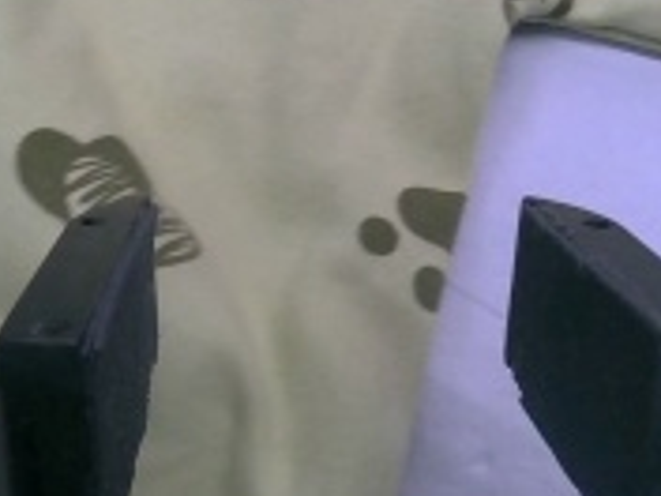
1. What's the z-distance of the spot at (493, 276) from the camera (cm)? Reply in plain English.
Around 14.7cm.
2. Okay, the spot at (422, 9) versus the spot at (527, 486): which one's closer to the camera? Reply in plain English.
The closer one is the spot at (527, 486).
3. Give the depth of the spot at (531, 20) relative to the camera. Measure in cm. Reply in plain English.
Estimated at 17.2cm.
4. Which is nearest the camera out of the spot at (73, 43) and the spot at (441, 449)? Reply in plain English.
The spot at (441, 449), it seems.
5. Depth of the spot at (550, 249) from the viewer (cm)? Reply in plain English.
9.2cm.
